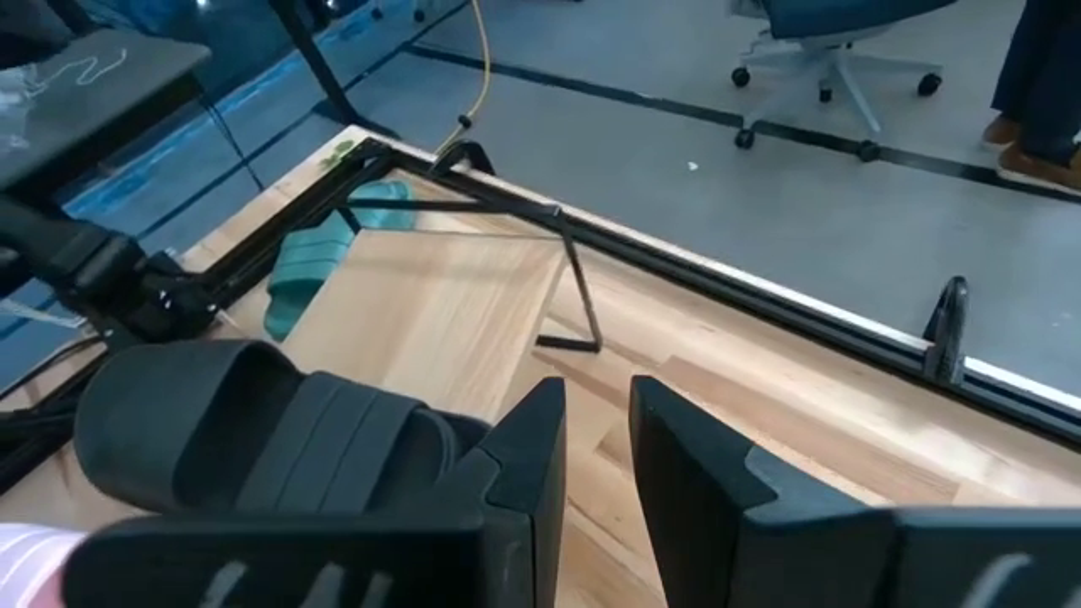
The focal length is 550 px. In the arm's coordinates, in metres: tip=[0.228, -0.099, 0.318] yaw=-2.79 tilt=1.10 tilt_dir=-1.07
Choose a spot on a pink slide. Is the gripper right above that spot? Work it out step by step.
Pink slide: at (36, 546)
Going straight down, the gripper lands: below the picture
Gap right in the picture: about -0.276 m
Gap up in the picture: about 0.021 m
Picture right, in the arm's axes = (cos(yaw), sin(yaw)) = (cos(-2.79), sin(-2.79)) = (-0.939, -0.344)
Picture up, in the arm's axes = (-sin(yaw), cos(yaw)) = (0.344, -0.939)
Move = gap right * picture right + gap up * picture up = -0.276 * (-0.939, -0.344) + 0.021 * (0.344, -0.939) = (0.266, 0.075) m
New position = tip + move = (0.228, -0.099) + (0.266, 0.075) = (0.494, -0.024) m
Distance to move = sqrt(0.266^2 + 0.075^2) = 0.276 m
Lined up (within 0.02 m)? 0.276 >= 0.02, so no
